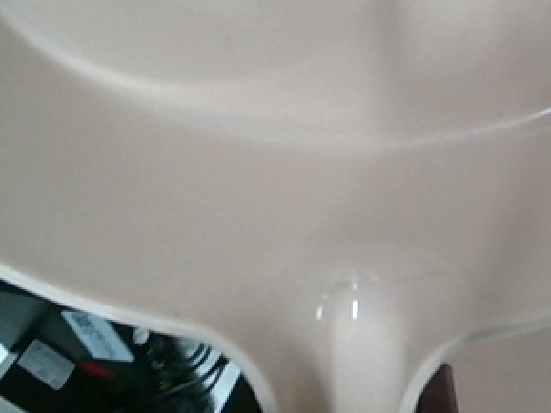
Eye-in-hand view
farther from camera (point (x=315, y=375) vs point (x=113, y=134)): Point (x=113, y=134)
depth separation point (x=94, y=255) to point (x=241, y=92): 3.1 cm
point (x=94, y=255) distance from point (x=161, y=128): 4.1 cm
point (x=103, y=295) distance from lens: 14.5 cm
